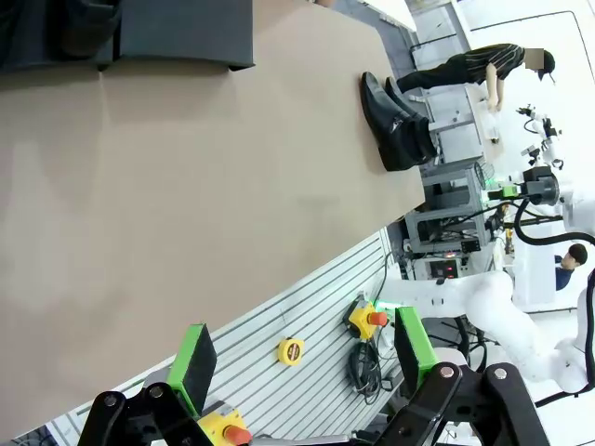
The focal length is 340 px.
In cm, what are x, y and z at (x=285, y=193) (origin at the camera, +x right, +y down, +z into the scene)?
(-2.1, -6.1, 57.9)

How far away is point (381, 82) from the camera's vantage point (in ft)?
2.98

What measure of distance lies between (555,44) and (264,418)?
12.952 feet

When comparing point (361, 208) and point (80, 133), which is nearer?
point (80, 133)

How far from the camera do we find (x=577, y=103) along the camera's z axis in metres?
2.35

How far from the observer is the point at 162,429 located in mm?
84

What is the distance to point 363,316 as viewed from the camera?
86.0cm

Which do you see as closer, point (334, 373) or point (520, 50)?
point (334, 373)

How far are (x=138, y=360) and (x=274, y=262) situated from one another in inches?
10.44

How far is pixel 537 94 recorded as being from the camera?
8.656ft

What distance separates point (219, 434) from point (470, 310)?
2.208 ft

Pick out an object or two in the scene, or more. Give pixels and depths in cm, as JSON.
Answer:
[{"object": "loose shoes", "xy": [395, 122], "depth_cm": 78.9}]

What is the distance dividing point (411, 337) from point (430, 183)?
9.190ft

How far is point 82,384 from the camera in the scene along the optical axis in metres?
0.30

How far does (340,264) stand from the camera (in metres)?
0.90

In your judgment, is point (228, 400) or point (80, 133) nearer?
point (80, 133)

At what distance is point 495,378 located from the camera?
0.09 m

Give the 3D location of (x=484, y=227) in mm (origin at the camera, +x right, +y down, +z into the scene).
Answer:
(1455, -15, 2369)
